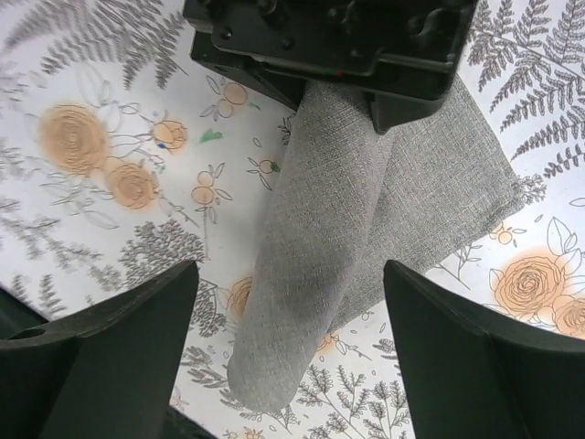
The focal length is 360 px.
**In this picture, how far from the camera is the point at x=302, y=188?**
0.176 m

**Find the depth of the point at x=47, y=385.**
0.060 m

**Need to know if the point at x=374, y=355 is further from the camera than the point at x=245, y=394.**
yes

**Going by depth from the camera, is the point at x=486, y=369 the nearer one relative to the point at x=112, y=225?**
yes

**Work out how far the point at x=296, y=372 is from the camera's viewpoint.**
0.198 m

